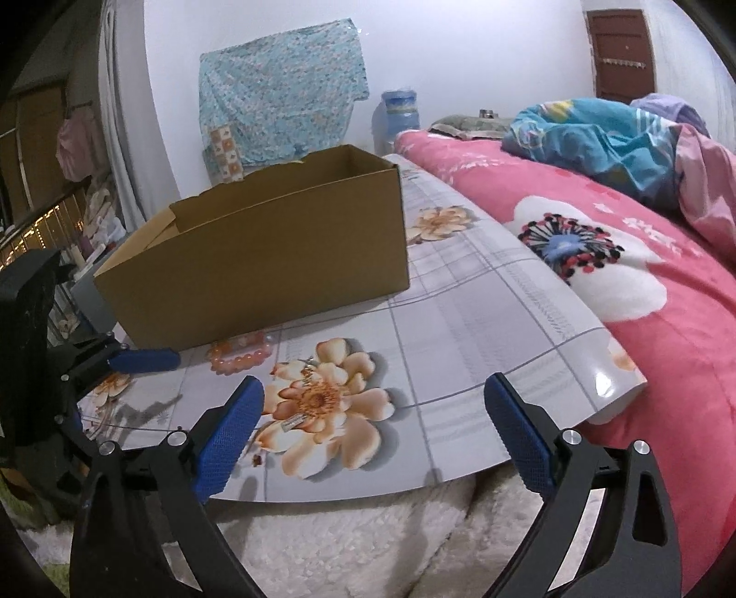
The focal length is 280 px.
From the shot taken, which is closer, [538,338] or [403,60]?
[538,338]

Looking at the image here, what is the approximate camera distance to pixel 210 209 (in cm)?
35.5

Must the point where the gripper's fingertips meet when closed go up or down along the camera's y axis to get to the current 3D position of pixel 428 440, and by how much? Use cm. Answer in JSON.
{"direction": "down", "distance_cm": 4.3}

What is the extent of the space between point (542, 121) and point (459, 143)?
0.282 meters

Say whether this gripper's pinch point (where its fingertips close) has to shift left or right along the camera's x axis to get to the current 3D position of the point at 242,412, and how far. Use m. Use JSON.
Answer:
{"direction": "left", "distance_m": 0.049}

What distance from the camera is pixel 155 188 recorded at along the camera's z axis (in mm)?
1338

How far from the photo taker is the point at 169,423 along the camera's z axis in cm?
17.3

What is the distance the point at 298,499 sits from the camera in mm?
128

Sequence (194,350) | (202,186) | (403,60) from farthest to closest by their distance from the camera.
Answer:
(202,186) → (403,60) → (194,350)

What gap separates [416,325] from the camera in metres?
0.222

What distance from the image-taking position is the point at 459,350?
19.2 centimetres

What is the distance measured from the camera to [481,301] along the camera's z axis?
217 mm

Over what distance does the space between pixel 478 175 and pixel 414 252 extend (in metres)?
0.243

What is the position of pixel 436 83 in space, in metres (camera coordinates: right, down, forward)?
(0.456, -1.666, 1.643)

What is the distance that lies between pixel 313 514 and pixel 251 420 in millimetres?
89

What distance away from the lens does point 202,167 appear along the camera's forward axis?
1.717m

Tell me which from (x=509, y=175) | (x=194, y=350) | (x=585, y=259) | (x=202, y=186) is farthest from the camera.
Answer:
(x=202, y=186)

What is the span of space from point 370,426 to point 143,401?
8.81 inches

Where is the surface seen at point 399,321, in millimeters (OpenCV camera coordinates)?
(18, 15, 230)

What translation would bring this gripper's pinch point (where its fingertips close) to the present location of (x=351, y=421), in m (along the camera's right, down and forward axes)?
(-0.017, 0.038, 0.038)

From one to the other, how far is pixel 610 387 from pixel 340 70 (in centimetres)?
230.0

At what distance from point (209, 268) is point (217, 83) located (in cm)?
234.4

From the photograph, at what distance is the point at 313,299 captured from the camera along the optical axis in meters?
0.241

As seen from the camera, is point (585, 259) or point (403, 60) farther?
point (403, 60)

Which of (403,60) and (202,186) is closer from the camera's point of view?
(403,60)

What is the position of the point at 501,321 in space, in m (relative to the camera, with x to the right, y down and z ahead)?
(0.093, 0.014, 0.195)

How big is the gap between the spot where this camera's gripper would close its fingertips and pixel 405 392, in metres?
0.056
